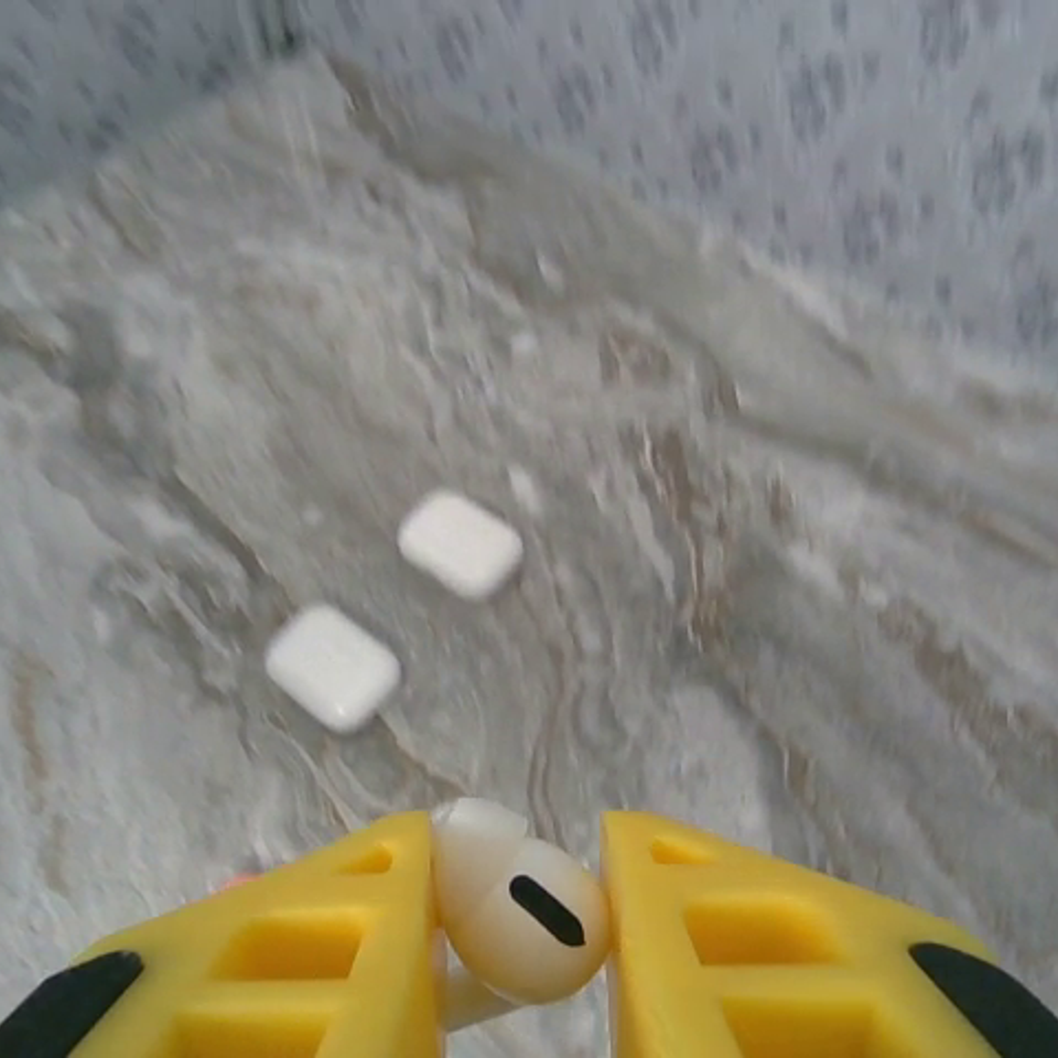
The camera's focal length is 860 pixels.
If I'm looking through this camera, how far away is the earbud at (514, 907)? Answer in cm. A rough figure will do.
about 8 centimeters
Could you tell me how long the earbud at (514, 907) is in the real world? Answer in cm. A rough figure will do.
about 2 centimeters
